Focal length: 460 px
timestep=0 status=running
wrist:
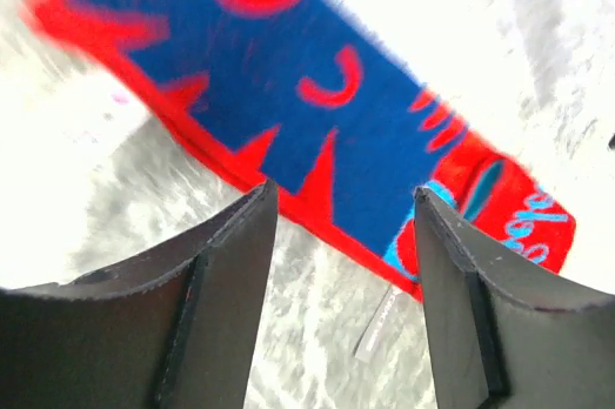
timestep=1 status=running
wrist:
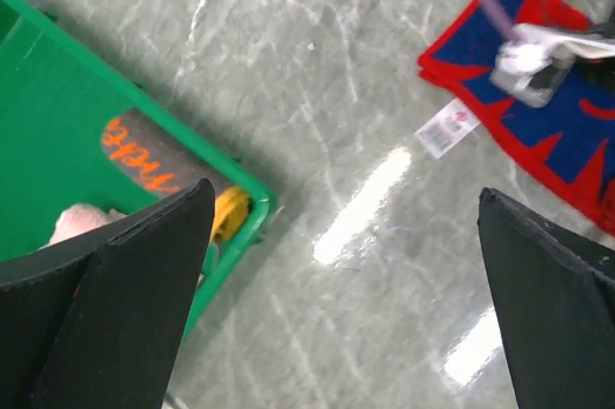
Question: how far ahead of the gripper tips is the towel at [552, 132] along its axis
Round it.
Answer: about 17 centimeters

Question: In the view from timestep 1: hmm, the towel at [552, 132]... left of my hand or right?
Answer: right

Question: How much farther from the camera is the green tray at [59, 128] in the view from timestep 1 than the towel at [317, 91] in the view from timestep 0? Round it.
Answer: 17 centimeters

